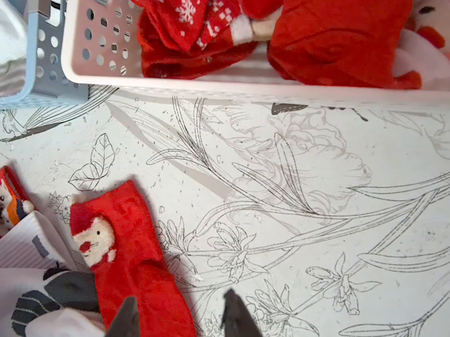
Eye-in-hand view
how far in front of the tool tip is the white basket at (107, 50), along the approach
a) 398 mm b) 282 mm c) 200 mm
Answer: c)
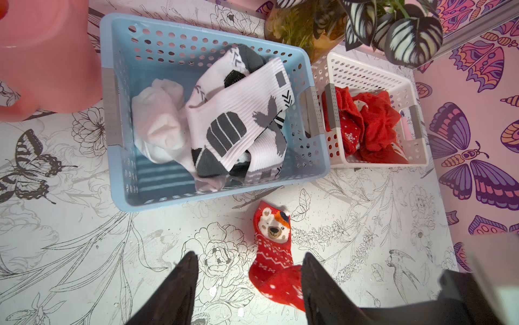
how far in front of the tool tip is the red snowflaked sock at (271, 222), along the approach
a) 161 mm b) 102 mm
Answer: a)
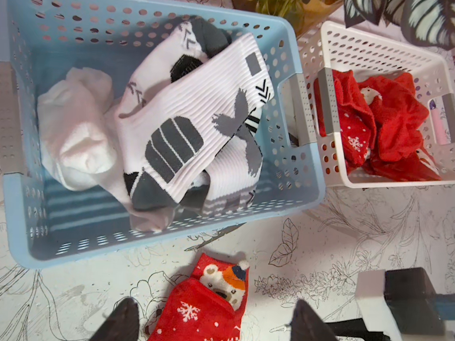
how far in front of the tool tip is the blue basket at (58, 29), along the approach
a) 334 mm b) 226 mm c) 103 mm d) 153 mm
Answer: b)
